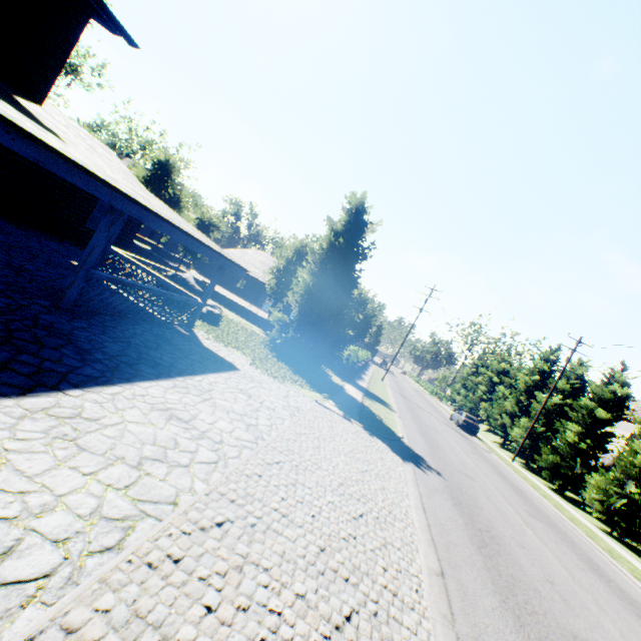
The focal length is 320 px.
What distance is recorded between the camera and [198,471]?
174 inches

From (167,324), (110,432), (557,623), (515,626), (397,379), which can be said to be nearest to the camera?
(110,432)

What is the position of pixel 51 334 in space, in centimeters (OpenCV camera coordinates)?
(-496, 25, 591)

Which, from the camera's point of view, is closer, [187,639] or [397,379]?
[187,639]

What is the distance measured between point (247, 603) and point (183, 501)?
1342 mm

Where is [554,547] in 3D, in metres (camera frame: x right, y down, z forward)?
(7.27, 7.06, 9.97)

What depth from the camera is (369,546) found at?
473 cm

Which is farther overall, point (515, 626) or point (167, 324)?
point (167, 324)

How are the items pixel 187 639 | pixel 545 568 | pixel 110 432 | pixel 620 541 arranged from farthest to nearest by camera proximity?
pixel 620 541, pixel 545 568, pixel 110 432, pixel 187 639

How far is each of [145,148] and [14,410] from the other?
76676 millimetres

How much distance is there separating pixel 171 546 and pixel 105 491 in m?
0.91

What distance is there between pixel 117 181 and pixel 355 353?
18725mm

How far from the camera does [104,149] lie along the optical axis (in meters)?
19.5

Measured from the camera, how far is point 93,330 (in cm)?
710

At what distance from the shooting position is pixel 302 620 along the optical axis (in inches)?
119

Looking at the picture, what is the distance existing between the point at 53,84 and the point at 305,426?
1145 cm

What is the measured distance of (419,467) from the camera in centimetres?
1043

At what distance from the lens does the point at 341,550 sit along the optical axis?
4289 millimetres

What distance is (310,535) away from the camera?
4.27 metres

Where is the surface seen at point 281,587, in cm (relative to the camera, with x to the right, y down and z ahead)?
(-39, 271, 325)

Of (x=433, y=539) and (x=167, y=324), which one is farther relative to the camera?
(x=167, y=324)

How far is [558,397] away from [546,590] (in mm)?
27335

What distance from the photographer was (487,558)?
21.7 ft
